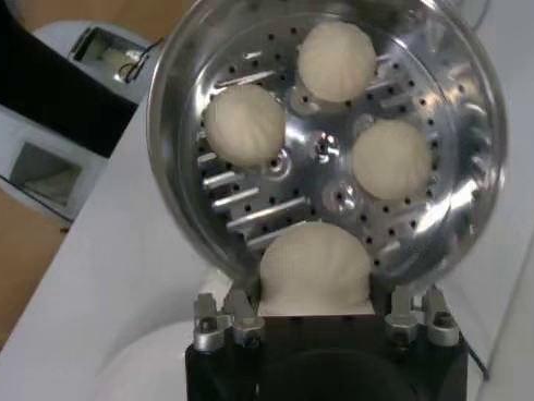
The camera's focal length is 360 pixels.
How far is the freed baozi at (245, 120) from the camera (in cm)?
30.2
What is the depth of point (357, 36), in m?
0.324
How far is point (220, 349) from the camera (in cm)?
13.9
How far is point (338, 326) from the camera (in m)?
0.153
